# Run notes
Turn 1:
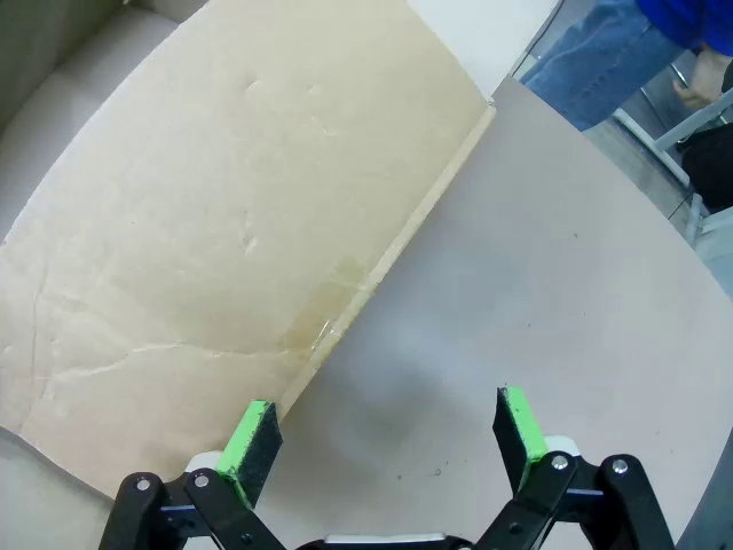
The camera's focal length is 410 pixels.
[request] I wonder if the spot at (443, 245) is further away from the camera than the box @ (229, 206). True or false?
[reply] True.
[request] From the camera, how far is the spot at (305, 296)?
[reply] 14.9 centimetres.
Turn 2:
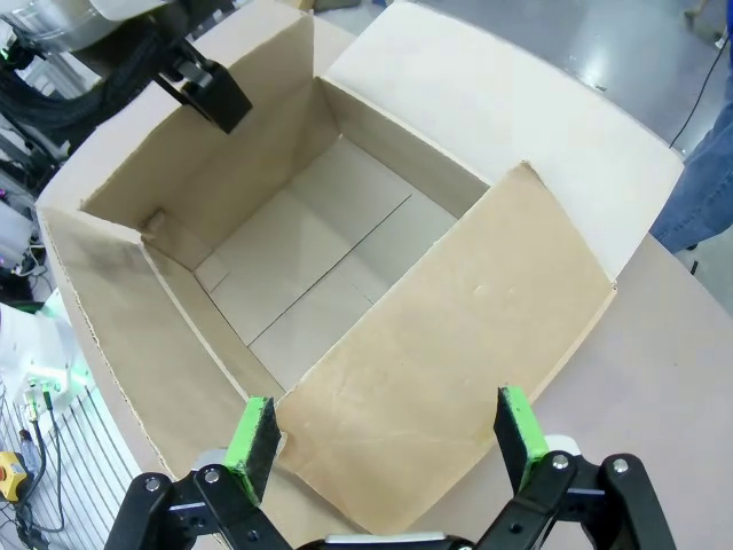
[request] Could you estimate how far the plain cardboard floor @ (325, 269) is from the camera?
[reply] 42.5 centimetres.
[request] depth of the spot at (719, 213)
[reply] 69.4 centimetres.
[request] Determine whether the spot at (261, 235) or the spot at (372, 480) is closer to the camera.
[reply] The spot at (372, 480).
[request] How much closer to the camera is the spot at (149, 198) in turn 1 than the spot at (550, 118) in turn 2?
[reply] 18.4 centimetres.
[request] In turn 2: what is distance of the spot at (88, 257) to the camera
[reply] 26.4 centimetres.
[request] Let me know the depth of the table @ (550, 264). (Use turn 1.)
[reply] 28.9 centimetres.
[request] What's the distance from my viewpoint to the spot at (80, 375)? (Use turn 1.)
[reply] 11.2 centimetres.
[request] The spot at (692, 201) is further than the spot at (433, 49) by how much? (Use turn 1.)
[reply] 115.9 centimetres.
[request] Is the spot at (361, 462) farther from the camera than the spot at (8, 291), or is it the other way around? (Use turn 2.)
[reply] The spot at (8, 291).
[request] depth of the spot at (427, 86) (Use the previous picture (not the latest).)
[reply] 16.2 centimetres.
